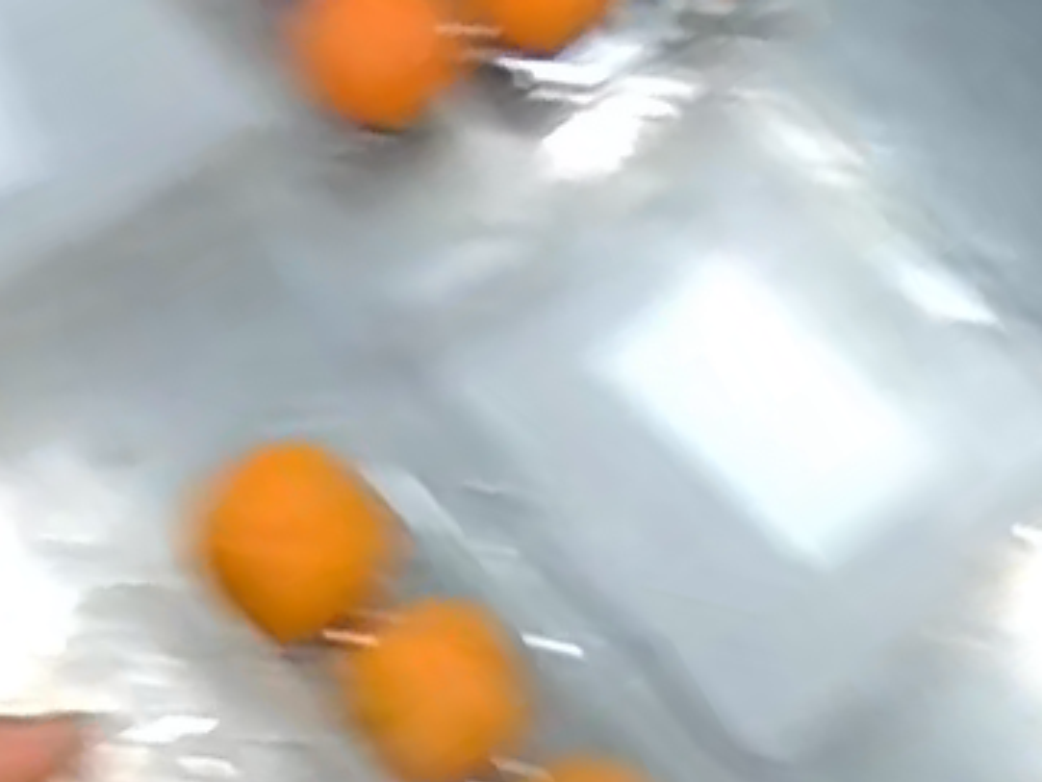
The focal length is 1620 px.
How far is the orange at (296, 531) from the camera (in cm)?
49.0
